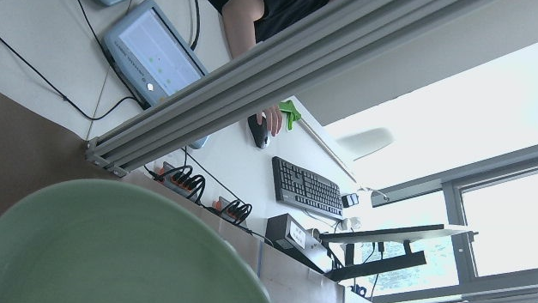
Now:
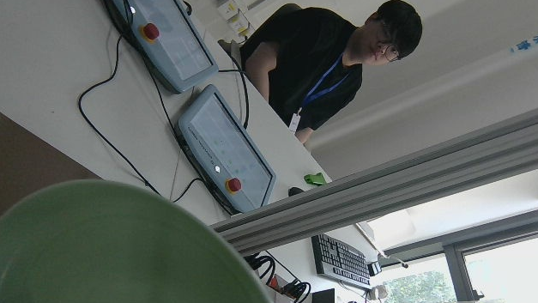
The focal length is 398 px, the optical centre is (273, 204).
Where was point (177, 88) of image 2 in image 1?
[103, 0]
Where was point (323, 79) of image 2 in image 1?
out of view
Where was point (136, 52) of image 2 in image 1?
out of view
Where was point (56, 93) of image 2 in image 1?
out of view
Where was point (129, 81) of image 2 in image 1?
out of view
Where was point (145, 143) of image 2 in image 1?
[63, 57]
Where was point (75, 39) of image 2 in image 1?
out of view
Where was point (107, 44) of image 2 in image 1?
out of view
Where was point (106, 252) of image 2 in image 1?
out of view
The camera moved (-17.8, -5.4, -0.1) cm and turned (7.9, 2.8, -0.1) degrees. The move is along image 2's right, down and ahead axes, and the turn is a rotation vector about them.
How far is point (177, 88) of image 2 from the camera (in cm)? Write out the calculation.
Same point in image 1: (103, 0)
Lens distortion: small
Corrected for the turn = (103, 0) rotated by (-7.9, -2.8, 0.1) degrees = (91, 61)
Shift in x = 91 - 177 = -86 px
Pixels from centre = 91 - 273 = -182 px
Depth = (focal length * move right - pixels from centre * move ahead) / shift = (398 * (-17.8) - (-182) * (-0.1)) / (-86) = (-7084.4 - 18.2) / (-86) = -7102.6 / (-86) = 82.6 cm
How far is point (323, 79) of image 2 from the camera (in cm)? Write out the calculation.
Same point in image 1: out of view, so can't triangulate
Depth: about 152.1 cm
